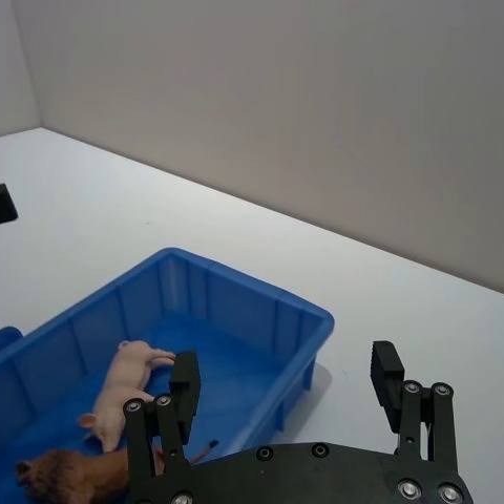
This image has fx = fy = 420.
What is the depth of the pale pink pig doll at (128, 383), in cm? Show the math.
Actual size ≈ 7.8 cm
Edges: (98, 438), (150, 347)
Size in the image = √((150 − 98)² + (438 − 347)²) = 105 px
Depth = focal length × actual size ÷ size in the image = 420 × 7.8 ÷ 105 = 31.2 cm
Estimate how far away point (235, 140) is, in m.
0.612
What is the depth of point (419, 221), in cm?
51.7
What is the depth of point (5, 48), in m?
0.750
